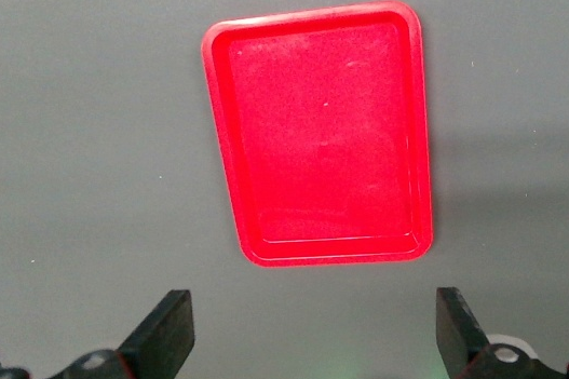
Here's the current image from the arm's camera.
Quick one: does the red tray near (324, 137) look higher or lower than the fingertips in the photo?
higher

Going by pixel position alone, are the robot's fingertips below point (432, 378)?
no

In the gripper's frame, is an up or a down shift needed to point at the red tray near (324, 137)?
up

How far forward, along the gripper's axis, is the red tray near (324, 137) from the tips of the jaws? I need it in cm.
about 39.1 centimeters

